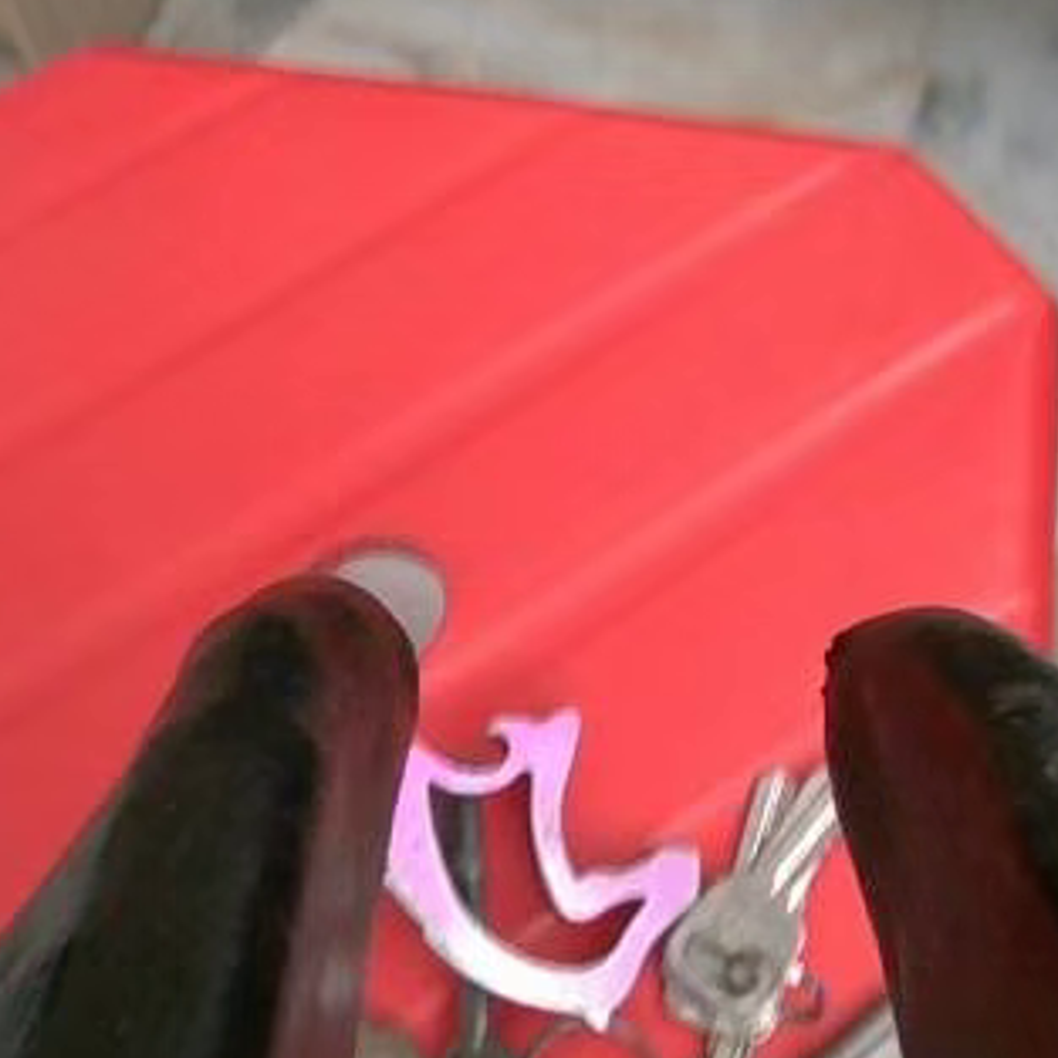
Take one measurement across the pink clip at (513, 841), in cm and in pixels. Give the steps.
Actual span ~ 4.9 cm
Opposite edges: (443, 758), (634, 982)
Span in pixels = sqrt((634 - 443)**2 + (982 - 758)**2) = 294 px
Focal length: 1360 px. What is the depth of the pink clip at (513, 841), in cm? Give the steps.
Distance = focal length * actual span / span in pixels = 1360 * 4.9 / 294 = 22.7 cm
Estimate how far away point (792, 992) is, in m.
0.214
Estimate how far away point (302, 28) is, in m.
0.881
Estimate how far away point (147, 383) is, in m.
0.271
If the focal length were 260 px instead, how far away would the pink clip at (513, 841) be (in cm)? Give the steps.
Distance = focal length * actual span / span in pixels = 260 * 4.9 / 294 = 4.3 cm
